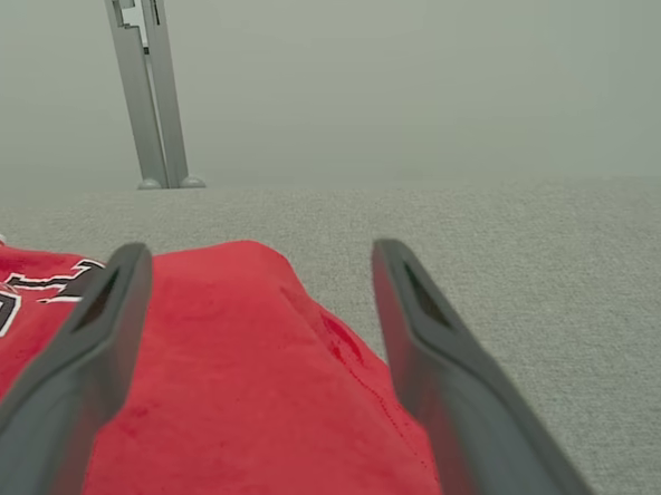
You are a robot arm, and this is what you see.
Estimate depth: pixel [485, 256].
In camera coordinates, pixel [485, 256] has a depth of 38.0 centimeters.
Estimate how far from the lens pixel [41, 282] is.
Measured from the camera, pixel [41, 282] is 27.6 centimeters away.
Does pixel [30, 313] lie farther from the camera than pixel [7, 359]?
Yes.
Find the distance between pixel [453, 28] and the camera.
The picture puts pixel [453, 28] at a depth of 72.8 centimeters.
